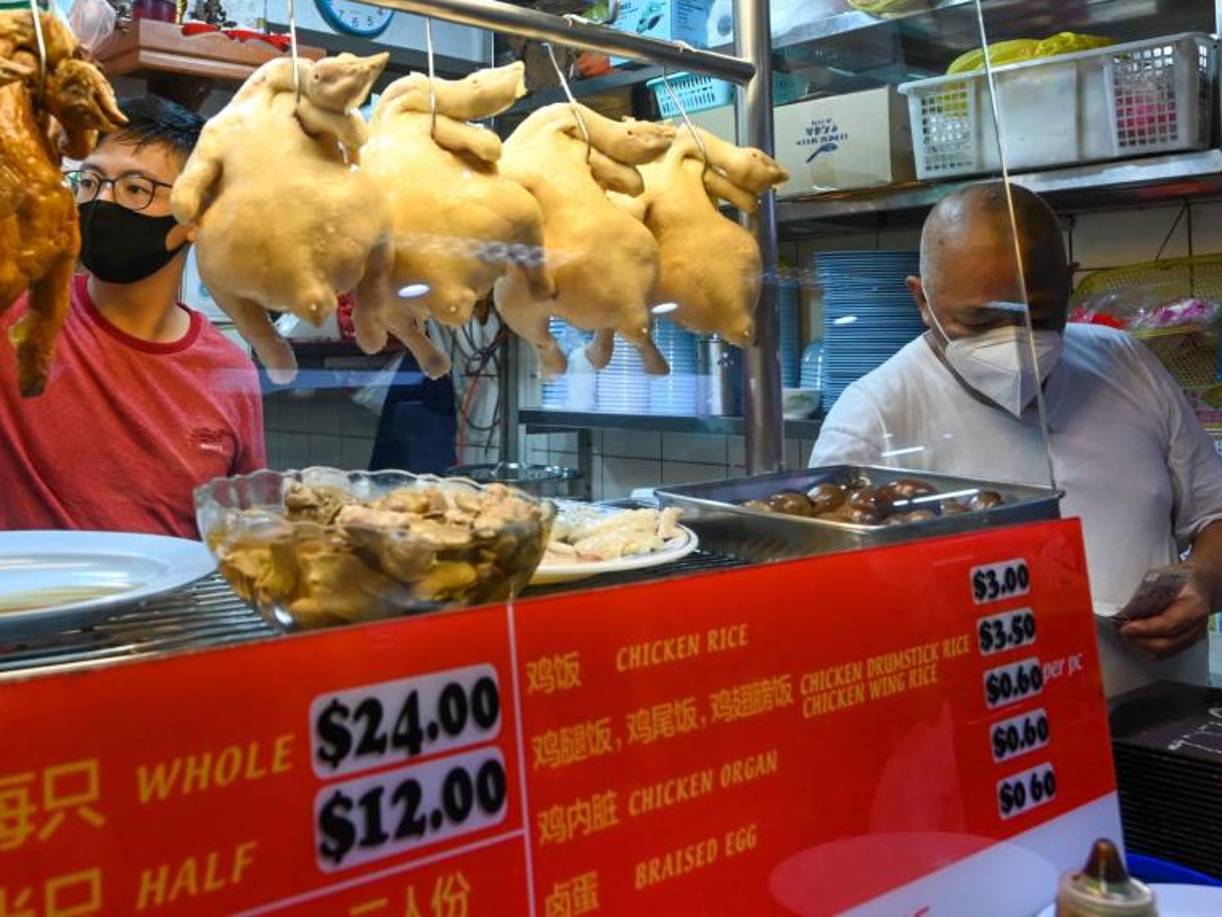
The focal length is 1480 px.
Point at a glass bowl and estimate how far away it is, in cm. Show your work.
Position in the image: (370, 544)
Edge pixels: (203, 538), (544, 544)
Size in pixels = sqrt((544 - 203)^2 + (544 - 538)^2) = 341 px
True size ≈ 22.7 cm
Distance from the camera = focal length * true size / size in pixels = 1480 * 22.7 / 341 = 98.5 cm
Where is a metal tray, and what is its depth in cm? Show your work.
Position in the image: (832, 536)
Edge pixels: (664, 504), (1060, 504)
Size in pixels = 1060 - 664 = 396 px
True size ≈ 35.2 cm
Distance from the camera = focal length * true size / size in pixels = 1480 * 35.2 / 396 = 131.6 cm
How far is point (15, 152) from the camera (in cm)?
100.9
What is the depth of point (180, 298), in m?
1.180
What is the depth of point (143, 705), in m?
0.832
